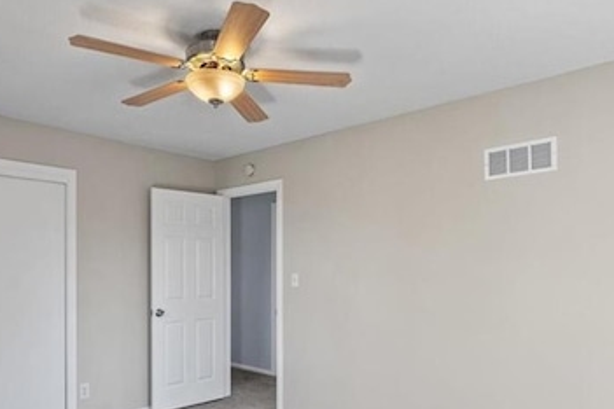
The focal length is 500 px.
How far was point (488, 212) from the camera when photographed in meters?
3.13

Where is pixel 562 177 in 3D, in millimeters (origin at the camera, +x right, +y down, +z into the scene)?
(1392, -130, 2863)

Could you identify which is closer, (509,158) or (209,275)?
(509,158)

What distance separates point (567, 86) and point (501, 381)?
5.62 ft

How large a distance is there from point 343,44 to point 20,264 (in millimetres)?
2742

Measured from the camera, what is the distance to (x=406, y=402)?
3.35 meters

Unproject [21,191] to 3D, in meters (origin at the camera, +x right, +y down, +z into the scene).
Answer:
(-2.09, -0.09, 3.59)

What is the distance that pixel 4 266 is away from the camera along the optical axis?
11.2 ft

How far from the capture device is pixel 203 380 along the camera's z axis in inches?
175

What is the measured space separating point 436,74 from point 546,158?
779mm

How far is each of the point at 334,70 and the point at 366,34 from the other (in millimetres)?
417

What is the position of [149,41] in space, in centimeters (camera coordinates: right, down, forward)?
(-74, -75, 241)

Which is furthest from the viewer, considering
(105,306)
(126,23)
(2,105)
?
(105,306)

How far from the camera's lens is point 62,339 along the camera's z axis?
12.0ft

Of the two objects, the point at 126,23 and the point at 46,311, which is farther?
the point at 46,311

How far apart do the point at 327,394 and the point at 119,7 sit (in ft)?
9.84

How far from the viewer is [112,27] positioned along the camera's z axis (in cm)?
228

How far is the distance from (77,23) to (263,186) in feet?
7.87

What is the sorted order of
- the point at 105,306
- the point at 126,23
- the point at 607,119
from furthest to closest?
the point at 105,306 → the point at 607,119 → the point at 126,23

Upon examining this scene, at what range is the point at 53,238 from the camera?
12.2 ft

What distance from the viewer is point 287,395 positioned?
407 centimetres

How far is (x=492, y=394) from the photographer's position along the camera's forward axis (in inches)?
117

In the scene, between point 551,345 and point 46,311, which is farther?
point 46,311
